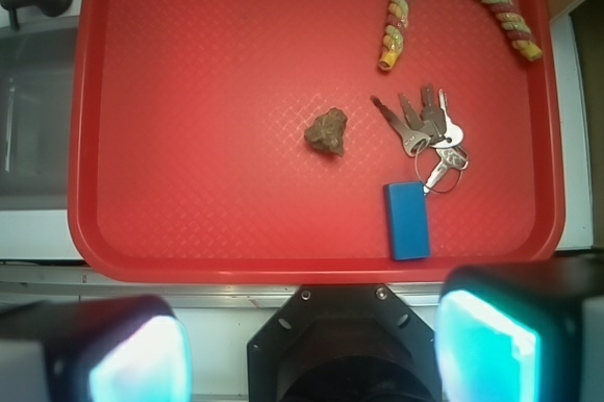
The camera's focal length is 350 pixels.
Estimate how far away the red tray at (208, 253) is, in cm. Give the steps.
Real size ≈ 41.2 cm
Opposite edges: (73, 111), (556, 111)
Size in pixels = 556 − 73 = 483 px
Distance from the camera = focal length × real size ÷ size in pixels = 350 × 41.2 ÷ 483 = 29.9 cm
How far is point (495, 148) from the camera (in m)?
0.29
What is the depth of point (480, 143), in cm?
29.3
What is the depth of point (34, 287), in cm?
28.0
